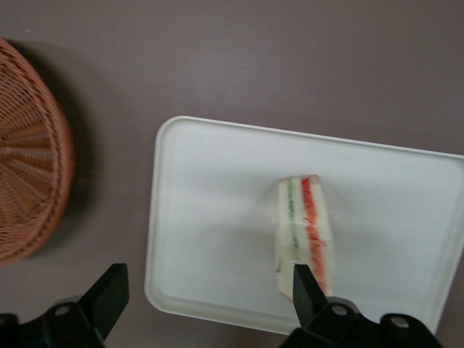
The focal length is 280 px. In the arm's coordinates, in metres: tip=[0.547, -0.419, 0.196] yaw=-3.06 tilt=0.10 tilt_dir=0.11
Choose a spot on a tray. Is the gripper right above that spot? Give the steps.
Tray: at (217, 203)
Where the gripper would land: (239, 193)
Gap right in the picture ≈ -0.029 m
Gap up in the picture ≈ -0.013 m
Picture right, in the arm's axes = (cos(yaw), sin(yaw)) = (cos(-3.06), sin(-3.06)) = (-0.997, -0.082)
Picture up, in the arm's axes = (-sin(yaw), cos(yaw)) = (0.082, -0.997)
Move = gap right × picture right + gap up × picture up = -0.029 × (-0.997, -0.082) + (-0.013) × (0.082, -0.997) = (0.028, 0.015) m
New position = tip + move = (0.547, -0.419) + (0.028, 0.015) = (0.575, -0.404) m
Distance to move = √(0.028² + 0.015²) = 0.032 m
Lined up (within 0.02 m)? 0.032 ≥ 0.02, so no
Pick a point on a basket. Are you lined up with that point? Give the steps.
Basket: at (30, 181)
Where the gripper would land: (239, 193)
Gap right in the picture ≈ -0.272 m
Gap up in the picture ≈ 0.017 m
Picture right, in the arm's axes = (cos(yaw), sin(yaw)) = (cos(-3.06), sin(-3.06)) = (-0.997, -0.082)
Picture up, in the arm's axes = (-sin(yaw), cos(yaw)) = (0.082, -0.997)
Move = gap right × picture right + gap up × picture up = -0.272 × (-0.997, -0.082) + 0.017 × (0.082, -0.997) = (0.273, 0.005) m
New position = tip + move = (0.547, -0.419) + (0.273, 0.005) = (0.820, -0.414) m
Distance to move = √(0.273² + 0.005²) = 0.273 m
Lined up (within 0.02 m)? 0.273 ≥ 0.02, so no
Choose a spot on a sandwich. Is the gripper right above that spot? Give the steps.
Sandwich: at (304, 232)
Where the gripper would land: (239, 193)
Gap right in the picture ≈ 0.073 m
Gap up in the picture ≈ -0.029 m
Picture right, in the arm's axes = (cos(yaw), sin(yaw)) = (cos(-3.06), sin(-3.06)) = (-0.997, -0.082)
Picture up, in the arm's axes = (-sin(yaw), cos(yaw)) = (0.082, -0.997)
Move = gap right × picture right + gap up × picture up = 0.073 × (-0.997, -0.082) + (-0.029) × (0.082, -0.997) = (-0.075, 0.023) m
New position = tip + move = (0.547, -0.419) + (-0.075, 0.023) = (0.472, -0.396) m
Distance to move = √((-0.075)² + 0.023²) = 0.078 m
Lined up (within 0.02 m)? 0.078 ≥ 0.02, so no
